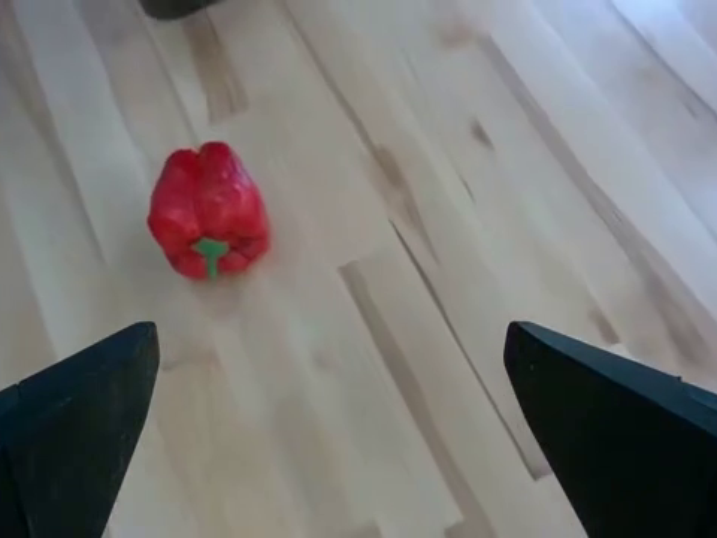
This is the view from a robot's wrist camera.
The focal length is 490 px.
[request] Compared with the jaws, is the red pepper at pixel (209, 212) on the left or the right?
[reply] Going by the photo, left.
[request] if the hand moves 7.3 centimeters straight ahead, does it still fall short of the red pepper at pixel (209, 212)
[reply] yes
